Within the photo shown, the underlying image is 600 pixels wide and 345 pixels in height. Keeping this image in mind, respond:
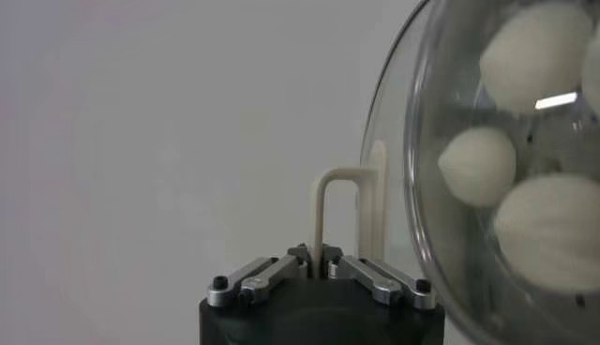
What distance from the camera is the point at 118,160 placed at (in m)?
0.516

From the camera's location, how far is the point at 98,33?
0.524 m

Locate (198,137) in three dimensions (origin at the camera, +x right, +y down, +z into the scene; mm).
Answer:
(-175, -62, 522)

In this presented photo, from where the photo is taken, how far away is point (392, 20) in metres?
0.529

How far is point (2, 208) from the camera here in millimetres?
517

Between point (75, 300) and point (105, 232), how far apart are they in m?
0.120

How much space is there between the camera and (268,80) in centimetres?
52.6

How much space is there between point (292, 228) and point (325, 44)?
31.8 cm

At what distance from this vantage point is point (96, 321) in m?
0.506

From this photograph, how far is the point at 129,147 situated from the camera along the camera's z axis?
1.694 ft

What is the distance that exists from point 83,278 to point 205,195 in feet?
0.815

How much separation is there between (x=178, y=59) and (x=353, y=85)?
303 mm

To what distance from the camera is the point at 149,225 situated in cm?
51.3

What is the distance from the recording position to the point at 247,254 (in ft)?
1.702

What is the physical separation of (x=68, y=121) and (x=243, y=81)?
308 mm

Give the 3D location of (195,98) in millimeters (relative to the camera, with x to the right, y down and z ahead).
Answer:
(-180, -127, 523)

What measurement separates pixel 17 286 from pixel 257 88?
0.522 metres

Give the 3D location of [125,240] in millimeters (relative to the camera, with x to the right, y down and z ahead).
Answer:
(-295, 111, 512)
